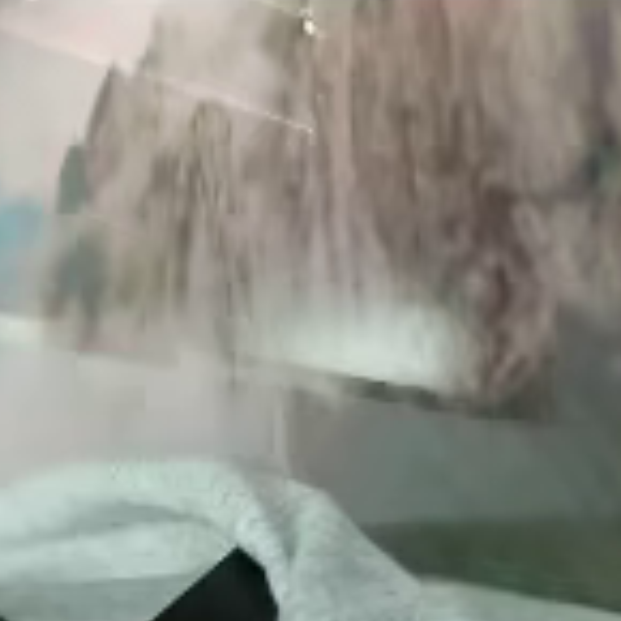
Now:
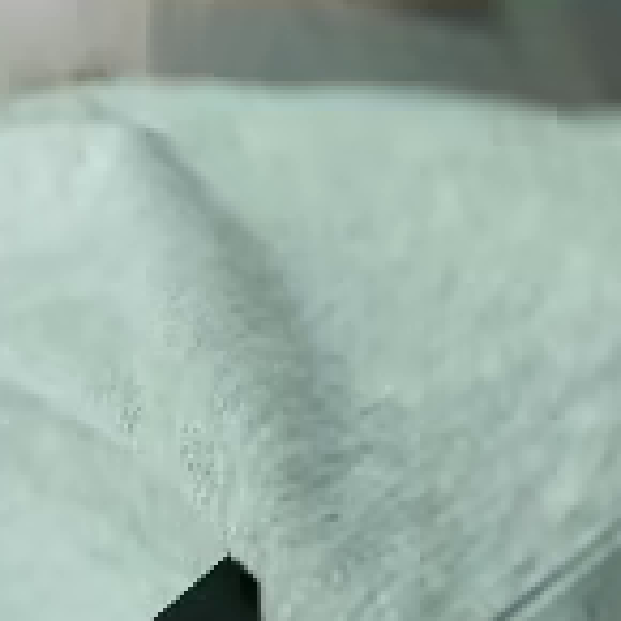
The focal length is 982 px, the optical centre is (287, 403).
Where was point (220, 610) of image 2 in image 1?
on the gripper
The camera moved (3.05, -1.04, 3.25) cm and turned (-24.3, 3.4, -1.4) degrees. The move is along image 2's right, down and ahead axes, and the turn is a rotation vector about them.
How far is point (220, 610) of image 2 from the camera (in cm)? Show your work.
In image 1: it moves with the camera, so can't triangulate
Depth by eye ≈ 14.6 cm
